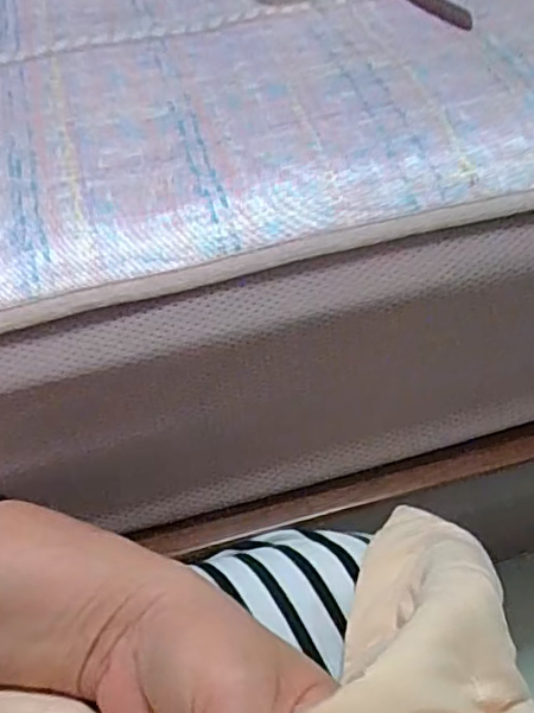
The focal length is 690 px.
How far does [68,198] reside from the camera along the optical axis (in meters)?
0.377

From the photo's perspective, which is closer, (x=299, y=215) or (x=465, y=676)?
(x=465, y=676)

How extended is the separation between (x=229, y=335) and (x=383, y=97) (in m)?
0.184

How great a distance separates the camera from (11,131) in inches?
16.48

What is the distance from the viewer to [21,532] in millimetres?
270

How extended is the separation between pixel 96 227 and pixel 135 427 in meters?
0.111

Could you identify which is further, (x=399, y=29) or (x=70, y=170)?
(x=399, y=29)

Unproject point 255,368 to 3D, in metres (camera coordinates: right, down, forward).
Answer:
(-0.006, 0.007, 0.383)

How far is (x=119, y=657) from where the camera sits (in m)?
0.245

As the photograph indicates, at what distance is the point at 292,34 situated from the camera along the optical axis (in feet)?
1.600

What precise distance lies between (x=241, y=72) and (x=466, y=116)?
0.477ft

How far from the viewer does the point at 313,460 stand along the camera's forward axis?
438 millimetres

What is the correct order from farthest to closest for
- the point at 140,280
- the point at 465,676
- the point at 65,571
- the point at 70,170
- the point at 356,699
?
the point at 70,170 → the point at 140,280 → the point at 65,571 → the point at 465,676 → the point at 356,699

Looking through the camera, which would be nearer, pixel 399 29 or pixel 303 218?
pixel 303 218

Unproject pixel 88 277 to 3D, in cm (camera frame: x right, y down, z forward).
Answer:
(-9.2, -4.1, 35.7)

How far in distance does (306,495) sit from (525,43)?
0.334m

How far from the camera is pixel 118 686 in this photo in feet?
0.798

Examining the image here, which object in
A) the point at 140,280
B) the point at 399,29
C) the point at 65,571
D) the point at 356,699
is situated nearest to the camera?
the point at 356,699

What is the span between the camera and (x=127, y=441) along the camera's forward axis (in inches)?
15.44

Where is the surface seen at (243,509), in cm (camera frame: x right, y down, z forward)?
(-1.5, 10.1, 45.1)

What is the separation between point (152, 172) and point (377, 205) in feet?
0.413

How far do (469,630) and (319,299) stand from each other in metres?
0.187

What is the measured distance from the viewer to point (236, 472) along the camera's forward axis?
42.8 centimetres
